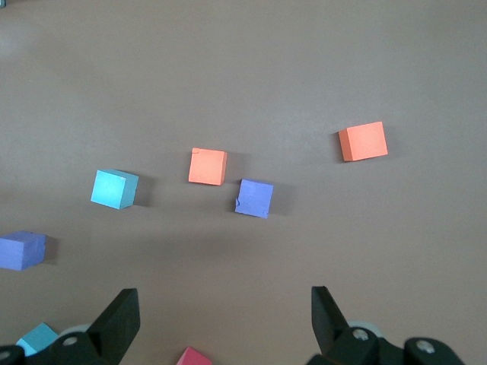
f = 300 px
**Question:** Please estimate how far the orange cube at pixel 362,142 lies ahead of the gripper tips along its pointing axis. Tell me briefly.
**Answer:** 14 inches more.

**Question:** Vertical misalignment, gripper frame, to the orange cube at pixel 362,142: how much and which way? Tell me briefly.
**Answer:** Around 4 inches up, I think.

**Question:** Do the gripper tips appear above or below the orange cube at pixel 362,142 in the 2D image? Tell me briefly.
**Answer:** In the 2D image, the gripper tips are below the orange cube at pixel 362,142.

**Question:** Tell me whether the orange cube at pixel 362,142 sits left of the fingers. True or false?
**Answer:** false

